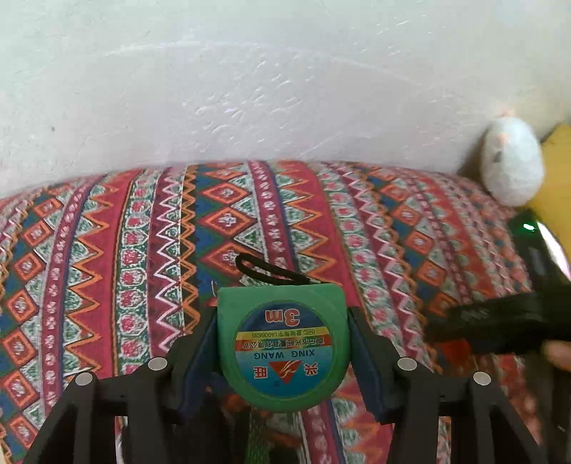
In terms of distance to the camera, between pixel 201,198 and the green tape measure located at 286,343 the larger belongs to pixel 201,198.
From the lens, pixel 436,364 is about 7 inches away.
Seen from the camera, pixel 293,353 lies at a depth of 3 inches.
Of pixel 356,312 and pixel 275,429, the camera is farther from pixel 275,429.
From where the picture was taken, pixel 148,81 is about 8 inches away.
